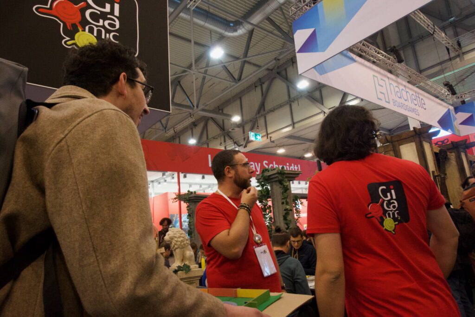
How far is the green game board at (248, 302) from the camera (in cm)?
102.1
